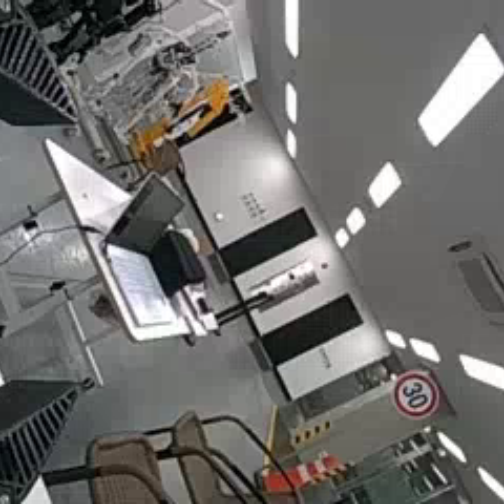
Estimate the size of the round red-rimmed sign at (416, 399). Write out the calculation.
Actual size ~ 46.1 cm
Opposite edges: (416, 372), (416, 418)
Size in the image = 418 - 372 = 46 px
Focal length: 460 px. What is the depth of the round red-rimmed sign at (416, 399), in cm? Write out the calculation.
Distance = focal length * actual size / size in the image = 460 * 46.1 / 46 = 461.0 cm
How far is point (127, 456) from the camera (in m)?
1.39
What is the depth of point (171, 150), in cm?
479.1
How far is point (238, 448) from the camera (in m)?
4.71
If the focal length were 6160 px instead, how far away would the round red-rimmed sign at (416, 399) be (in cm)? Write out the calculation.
Distance = focal length * actual size / size in the image = 6160 * 46.1 / 46 = 6173.4 cm
